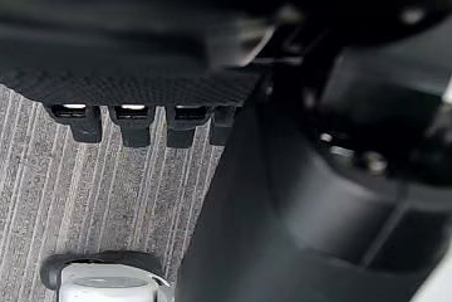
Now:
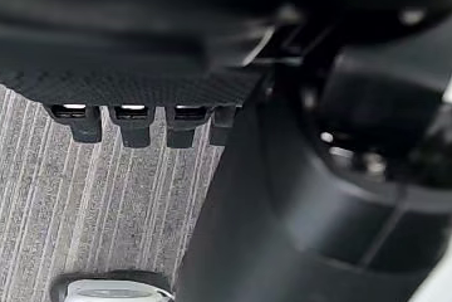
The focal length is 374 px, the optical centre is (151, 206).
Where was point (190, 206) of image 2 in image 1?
[182, 186]
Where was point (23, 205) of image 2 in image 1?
[12, 185]
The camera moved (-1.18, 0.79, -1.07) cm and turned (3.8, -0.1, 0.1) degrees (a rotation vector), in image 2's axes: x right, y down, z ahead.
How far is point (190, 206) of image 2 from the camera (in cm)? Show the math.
In image 1: (182, 186)
Lens distortion: small
With the camera's turn undone = (182, 186) rotated by (-3.8, 0.1, -0.1) degrees = (183, 211)
Parallax in x = 183 − 190 = -7 px, too small to triangulate
Depth by eye ≈ 64.5 cm
